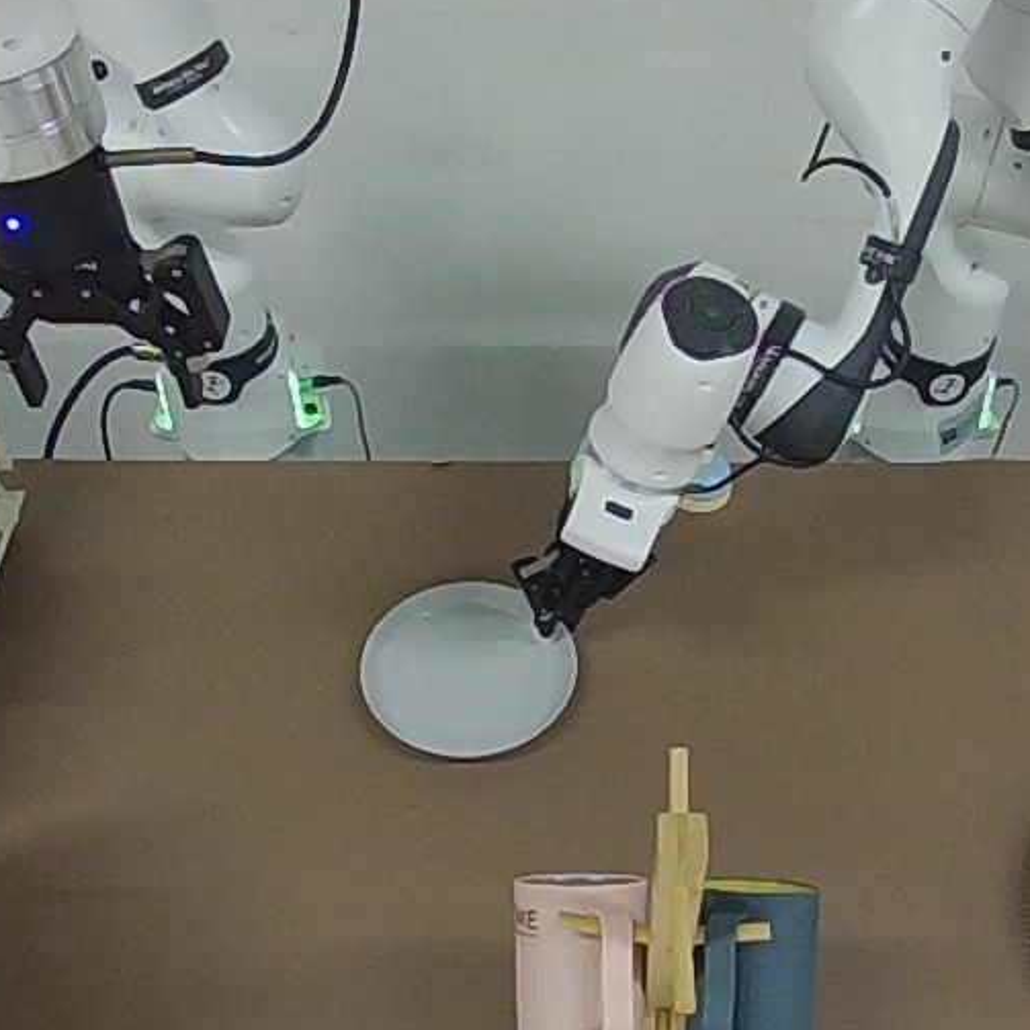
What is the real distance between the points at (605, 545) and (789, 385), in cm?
17.8
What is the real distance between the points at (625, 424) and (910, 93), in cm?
28.9
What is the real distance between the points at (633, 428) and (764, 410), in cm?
11.0
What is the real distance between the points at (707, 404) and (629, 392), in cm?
5.5
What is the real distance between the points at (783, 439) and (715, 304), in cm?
12.9
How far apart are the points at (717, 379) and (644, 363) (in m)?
0.052
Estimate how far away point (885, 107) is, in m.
0.844
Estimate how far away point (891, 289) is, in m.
0.895
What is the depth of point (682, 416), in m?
0.862
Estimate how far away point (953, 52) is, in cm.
84.9
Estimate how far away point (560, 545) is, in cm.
100.7
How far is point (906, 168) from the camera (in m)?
0.863
